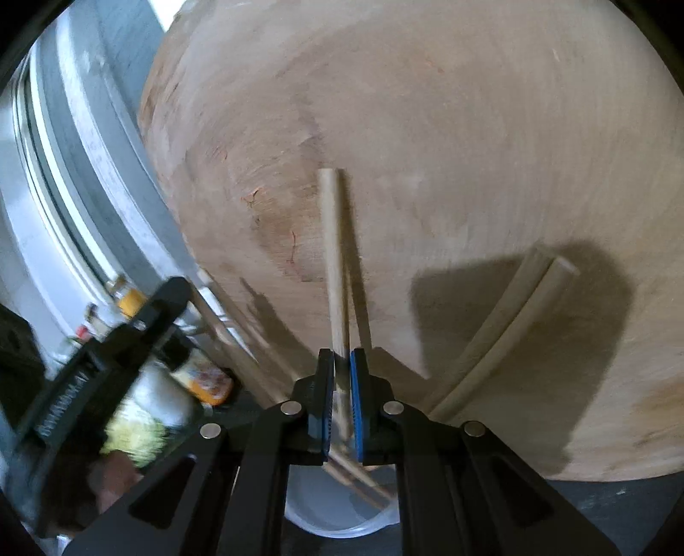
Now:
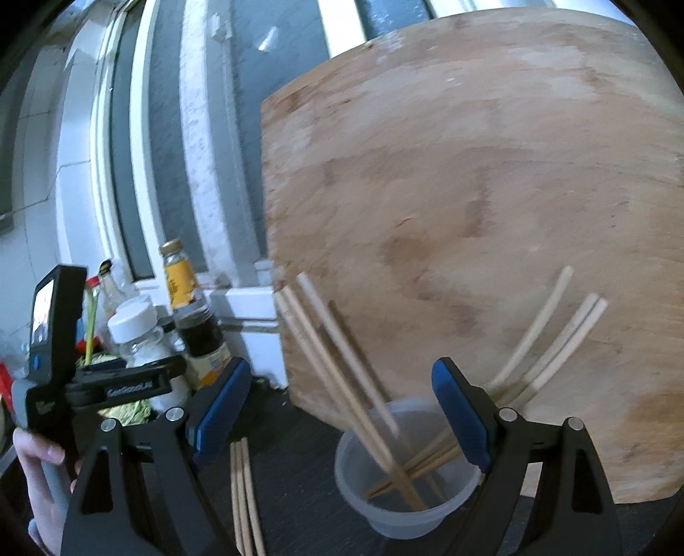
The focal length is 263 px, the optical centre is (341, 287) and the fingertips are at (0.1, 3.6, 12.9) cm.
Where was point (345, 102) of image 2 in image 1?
[175, 87]
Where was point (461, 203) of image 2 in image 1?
[293, 151]
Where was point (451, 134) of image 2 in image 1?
[255, 66]
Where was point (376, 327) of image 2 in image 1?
[287, 317]
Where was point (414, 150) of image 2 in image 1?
[232, 107]
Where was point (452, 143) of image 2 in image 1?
[259, 76]
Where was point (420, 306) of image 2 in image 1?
[311, 289]
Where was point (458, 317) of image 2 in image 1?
[352, 298]
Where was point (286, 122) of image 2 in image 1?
[153, 130]
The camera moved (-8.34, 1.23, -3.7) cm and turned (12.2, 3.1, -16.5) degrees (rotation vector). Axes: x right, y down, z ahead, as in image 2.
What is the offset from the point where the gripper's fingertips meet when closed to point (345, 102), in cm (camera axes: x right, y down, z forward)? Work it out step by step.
In image 1: (175, 87)
Lens distortion: too large to triangulate
Depth ≈ 17.4 cm
Right of the camera ≈ 0.4 cm
Down from the camera ≈ -15.0 cm
From the fingertips = (right, down, depth) - fingertips = (0.4, -15.0, 17.4) - (0.1, 3.6, 12.9) = (0.3, -18.6, 4.5) cm
Would the fingertips close on that exact spot? no
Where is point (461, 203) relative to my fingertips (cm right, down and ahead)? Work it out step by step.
In image 1: (293, 151)
Lens distortion: too large to triangulate
Depth ≈ 14.2 cm
Right of the camera ≈ 7.3 cm
Down from the camera ≈ -5.1 cm
From the fingertips = (right, down, depth) - fingertips = (7.3, -5.1, 14.2) - (0.1, 3.6, 12.9) = (7.2, -8.7, 1.3) cm
Would the fingertips close on that exact spot? no
